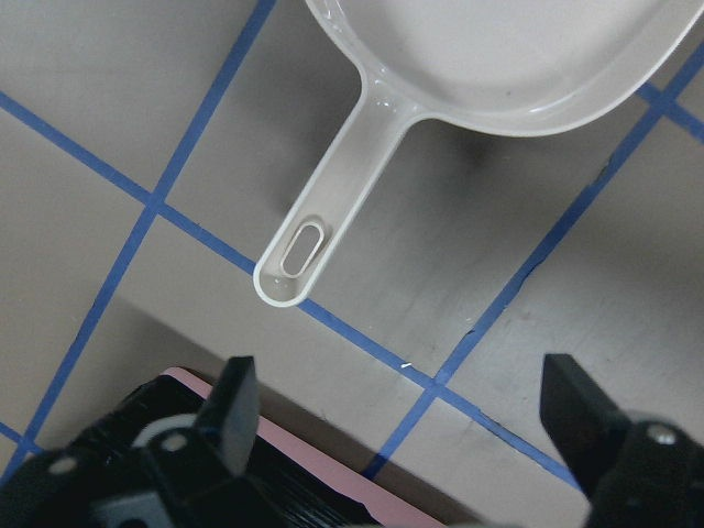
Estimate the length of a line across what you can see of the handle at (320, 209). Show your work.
Physical span ≈ 15.9 cm
Opposite edges: (263, 299), (396, 92)
Span in the image = √((396 - 263)² + (299 - 92)²) = 246 px
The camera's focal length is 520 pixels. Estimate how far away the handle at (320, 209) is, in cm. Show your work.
Depth = focal length × physical span / span in the image = 520 × 15.9 / 246 = 33.6 cm
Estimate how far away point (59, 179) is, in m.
0.37
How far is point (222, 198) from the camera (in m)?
0.37
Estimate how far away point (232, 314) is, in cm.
39.0
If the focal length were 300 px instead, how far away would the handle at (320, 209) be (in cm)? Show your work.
Depth = focal length × physical span / span in the image = 300 × 15.9 / 246 = 19.4 cm
